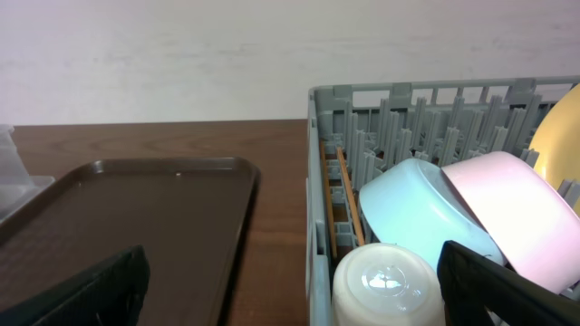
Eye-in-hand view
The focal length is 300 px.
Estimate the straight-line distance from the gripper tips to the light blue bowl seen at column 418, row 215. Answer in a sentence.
The Euclidean distance from the gripper fingertips to the light blue bowl seen at column 418, row 215 is 138 millimeters.
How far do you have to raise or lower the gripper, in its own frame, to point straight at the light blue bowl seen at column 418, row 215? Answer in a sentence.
The TCP, moving up or down in the gripper's frame to center on the light blue bowl seen at column 418, row 215, needs to go 46 millimeters down.
